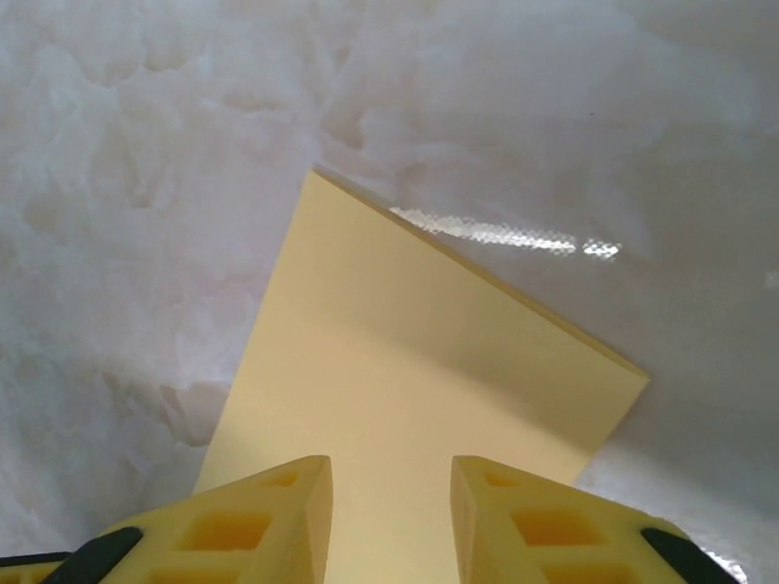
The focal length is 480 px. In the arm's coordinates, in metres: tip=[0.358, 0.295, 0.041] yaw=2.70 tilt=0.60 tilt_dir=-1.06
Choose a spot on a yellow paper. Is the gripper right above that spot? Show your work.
Yellow paper: pixel (393, 361)
Spot straight below the gripper: (450, 426)
Error right in the image ≈ -0.016 m
Error up in the image ≈ 0.015 m
Image right, in the arm's axes = (cos(yaw), sin(yaw)) = (cos(2.70), sin(2.70)) = (-0.904, 0.427)
Image up, in the arm's axes = (-sin(yaw), cos(yaw)) = (-0.427, -0.904)
Move = error right × image right + error up × image up = -0.016 × (-0.904, 0.427) + 0.015 × (-0.427, -0.904) = (0.008, -0.020) m
New position = tip + move = (0.358, 0.295) + (0.008, -0.020) = (0.366, 0.275) m
Distance to move = √(0.008² + (-0.020)²) = 0.022 m
Lined up (within 0.02 m)? 0.022 ≥ 0.02, so no
